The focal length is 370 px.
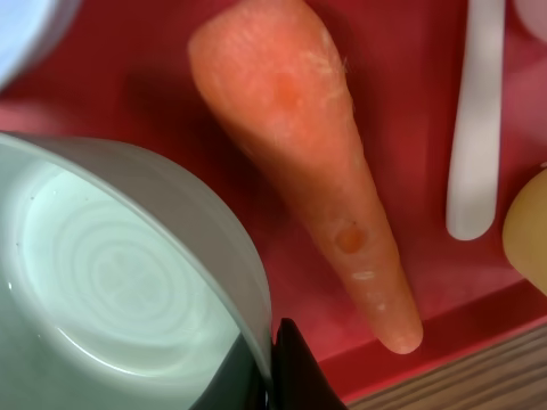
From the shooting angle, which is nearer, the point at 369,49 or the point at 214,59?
the point at 214,59

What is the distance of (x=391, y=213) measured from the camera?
15.3 centimetres

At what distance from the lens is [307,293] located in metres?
0.159

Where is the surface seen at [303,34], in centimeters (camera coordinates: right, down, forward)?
(0.7, -4.1, 8.9)

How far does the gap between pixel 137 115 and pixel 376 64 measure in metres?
0.086

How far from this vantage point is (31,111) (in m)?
0.120

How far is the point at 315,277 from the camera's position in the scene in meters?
0.157

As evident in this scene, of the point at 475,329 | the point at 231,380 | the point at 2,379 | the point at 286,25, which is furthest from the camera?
the point at 475,329

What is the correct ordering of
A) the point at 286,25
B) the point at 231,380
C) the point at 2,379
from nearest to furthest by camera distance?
1. the point at 231,380
2. the point at 286,25
3. the point at 2,379

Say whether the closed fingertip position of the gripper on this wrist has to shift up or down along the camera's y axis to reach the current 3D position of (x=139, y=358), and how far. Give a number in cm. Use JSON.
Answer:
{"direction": "down", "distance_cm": 2.1}

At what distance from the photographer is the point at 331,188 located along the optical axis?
4.44 inches

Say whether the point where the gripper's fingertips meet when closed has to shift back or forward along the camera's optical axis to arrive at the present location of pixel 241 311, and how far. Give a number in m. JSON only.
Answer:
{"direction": "back", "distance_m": 0.023}

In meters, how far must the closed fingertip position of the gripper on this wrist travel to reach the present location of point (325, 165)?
0.050

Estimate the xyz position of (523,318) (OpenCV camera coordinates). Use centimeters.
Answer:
(11.4, 5.2, 16.6)

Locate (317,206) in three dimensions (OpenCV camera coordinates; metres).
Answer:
(0.014, 0.001, 0.118)

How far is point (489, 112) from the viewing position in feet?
0.441

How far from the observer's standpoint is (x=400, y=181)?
0.149 meters

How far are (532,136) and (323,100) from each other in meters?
0.109

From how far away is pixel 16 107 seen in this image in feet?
0.389

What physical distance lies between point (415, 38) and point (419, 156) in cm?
4.4

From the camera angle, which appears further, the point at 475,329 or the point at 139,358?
the point at 475,329

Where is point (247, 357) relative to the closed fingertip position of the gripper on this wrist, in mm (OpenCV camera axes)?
(-4, -4, -23)

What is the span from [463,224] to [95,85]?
0.486ft

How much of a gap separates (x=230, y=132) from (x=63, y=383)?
0.103 m

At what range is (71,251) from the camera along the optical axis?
0.400 feet

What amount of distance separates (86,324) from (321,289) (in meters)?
0.093
